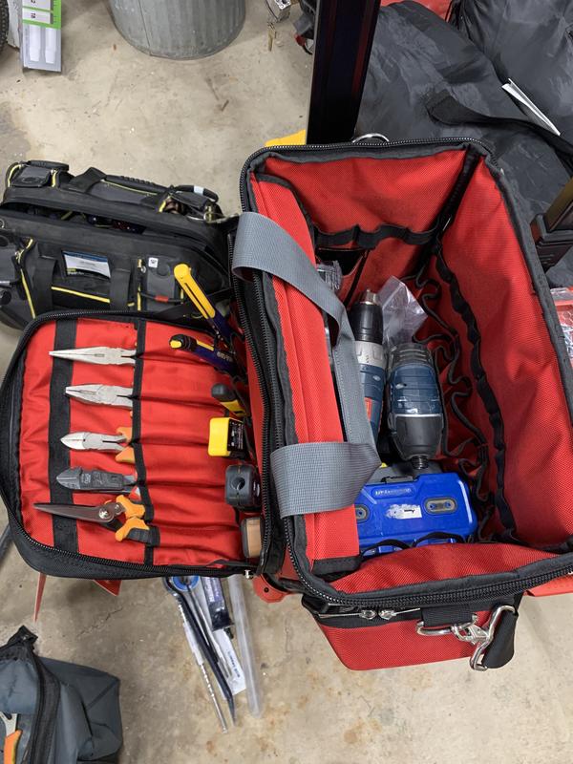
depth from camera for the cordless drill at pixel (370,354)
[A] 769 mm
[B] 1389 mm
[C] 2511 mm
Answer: [A]
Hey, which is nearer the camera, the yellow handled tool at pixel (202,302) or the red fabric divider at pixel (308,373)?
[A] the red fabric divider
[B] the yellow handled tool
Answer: [A]
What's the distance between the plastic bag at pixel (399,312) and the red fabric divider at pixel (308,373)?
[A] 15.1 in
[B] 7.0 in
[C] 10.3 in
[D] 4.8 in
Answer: [C]
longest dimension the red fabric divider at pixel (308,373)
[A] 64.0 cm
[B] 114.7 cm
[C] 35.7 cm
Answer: [C]
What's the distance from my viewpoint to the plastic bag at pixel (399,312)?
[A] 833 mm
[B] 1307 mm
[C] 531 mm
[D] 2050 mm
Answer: [A]
